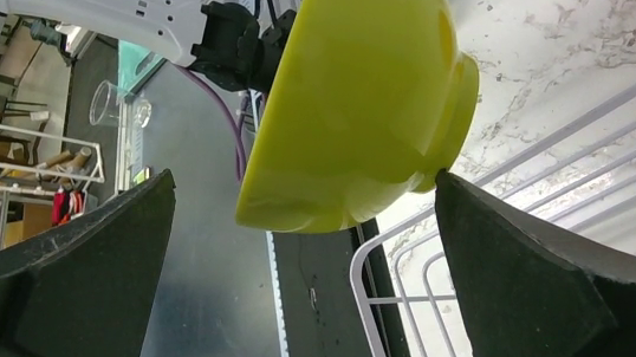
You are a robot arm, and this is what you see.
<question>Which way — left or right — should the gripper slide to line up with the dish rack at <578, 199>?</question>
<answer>right</answer>
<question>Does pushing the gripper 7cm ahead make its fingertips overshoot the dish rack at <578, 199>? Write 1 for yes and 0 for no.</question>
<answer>0</answer>
